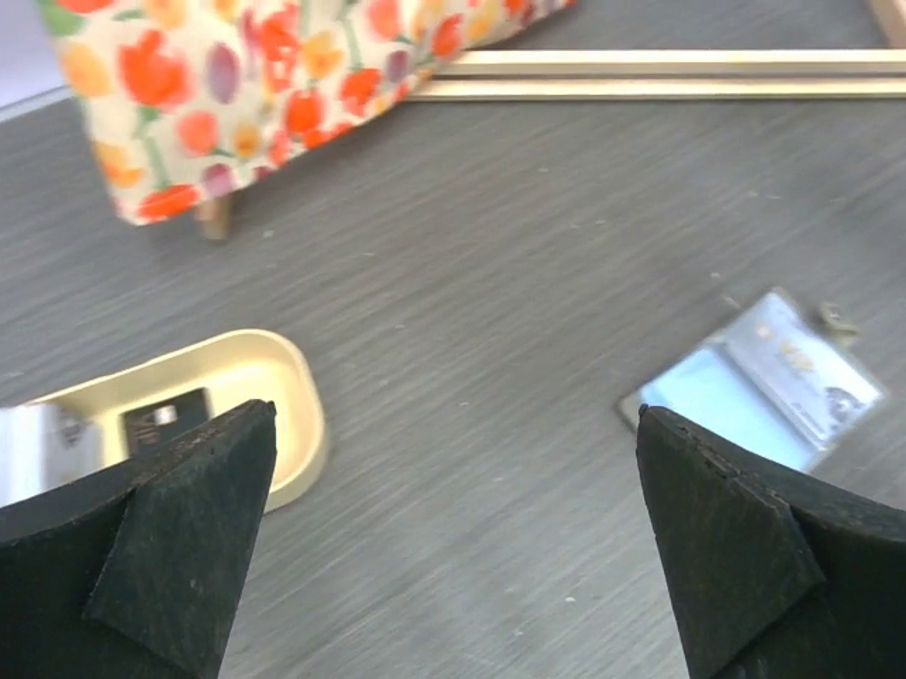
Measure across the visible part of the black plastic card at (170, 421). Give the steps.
Real size ≈ 5.2 cm
Endpoints: (125, 436), (208, 409)
Size in the image = √((208 − 125)² + (436 − 409)²) = 87 px
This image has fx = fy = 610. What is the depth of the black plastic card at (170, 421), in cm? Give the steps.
Depth = focal length × real size ÷ size in the image = 610 × 5.2 ÷ 87 = 36.5 cm
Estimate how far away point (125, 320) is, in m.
0.411
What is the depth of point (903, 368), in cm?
41.3
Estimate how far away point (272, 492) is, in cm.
33.4
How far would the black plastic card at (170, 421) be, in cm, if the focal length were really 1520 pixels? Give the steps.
Depth = focal length × real size ÷ size in the image = 1520 × 5.2 ÷ 87 = 90.9 cm
